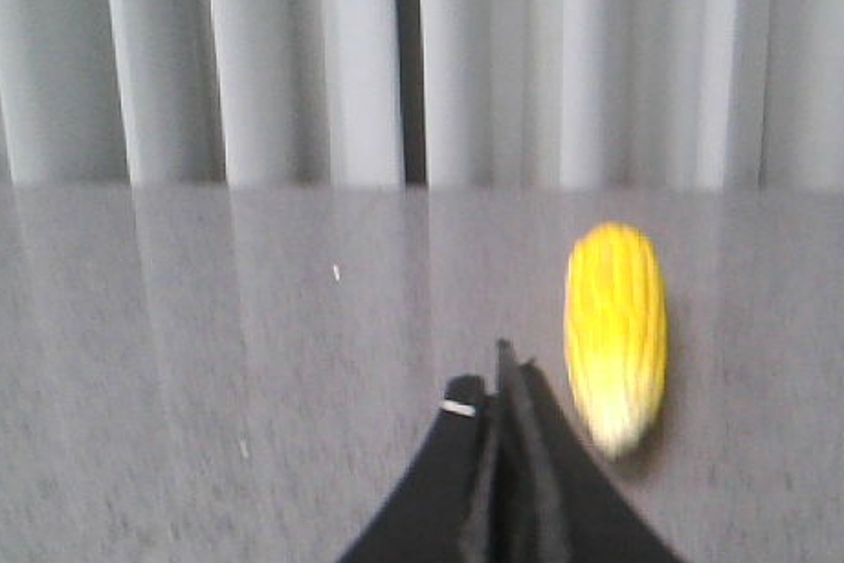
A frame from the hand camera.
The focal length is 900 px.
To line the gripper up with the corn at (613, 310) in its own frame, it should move 5 cm right and 12 cm down.
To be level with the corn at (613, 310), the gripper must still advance 27 cm.
